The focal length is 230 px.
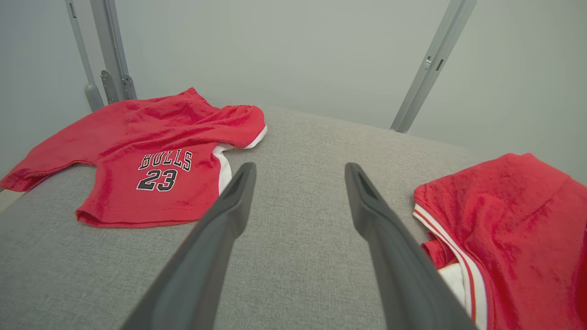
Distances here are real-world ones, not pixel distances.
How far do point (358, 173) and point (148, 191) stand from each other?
0.786 feet

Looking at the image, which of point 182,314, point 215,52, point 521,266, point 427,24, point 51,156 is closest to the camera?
point 182,314

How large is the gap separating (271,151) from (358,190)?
0.261 metres

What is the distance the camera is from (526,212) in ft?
0.739

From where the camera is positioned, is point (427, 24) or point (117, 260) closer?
point (117, 260)

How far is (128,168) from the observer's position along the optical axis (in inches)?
10.36

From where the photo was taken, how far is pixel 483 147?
82.7 centimetres

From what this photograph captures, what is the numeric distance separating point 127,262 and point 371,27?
0.757m

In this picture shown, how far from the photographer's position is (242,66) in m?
0.740

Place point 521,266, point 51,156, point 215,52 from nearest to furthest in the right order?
point 521,266 < point 51,156 < point 215,52

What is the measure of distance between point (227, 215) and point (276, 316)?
0.159 m

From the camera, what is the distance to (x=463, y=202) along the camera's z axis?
9.95 inches

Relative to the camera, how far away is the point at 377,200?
0.082m

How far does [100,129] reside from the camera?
34.0 cm

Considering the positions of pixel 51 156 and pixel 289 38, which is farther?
pixel 289 38

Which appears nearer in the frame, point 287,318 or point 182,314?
point 182,314

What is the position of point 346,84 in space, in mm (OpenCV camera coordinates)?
(181, -244, 743)

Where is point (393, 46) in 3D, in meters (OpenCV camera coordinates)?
(0.306, -0.336, 0.668)

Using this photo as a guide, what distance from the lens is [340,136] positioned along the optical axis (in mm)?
421

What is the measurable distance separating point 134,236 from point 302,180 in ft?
0.644

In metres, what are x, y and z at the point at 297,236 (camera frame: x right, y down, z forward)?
(0.006, 0.085, 0.238)

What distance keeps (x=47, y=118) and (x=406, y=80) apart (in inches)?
40.34

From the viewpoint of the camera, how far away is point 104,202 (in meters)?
0.225
